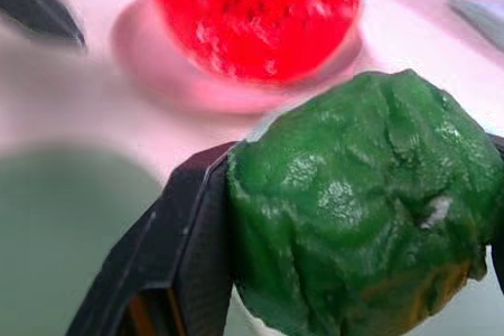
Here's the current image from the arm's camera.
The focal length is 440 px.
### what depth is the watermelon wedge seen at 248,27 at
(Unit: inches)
I'd estimate 12.8 in.

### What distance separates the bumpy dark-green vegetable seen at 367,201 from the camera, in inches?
It's 2.8 in away.

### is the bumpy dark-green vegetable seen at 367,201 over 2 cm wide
Yes.

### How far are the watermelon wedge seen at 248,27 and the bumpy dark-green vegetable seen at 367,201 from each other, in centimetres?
Straight line: 27.5 cm.

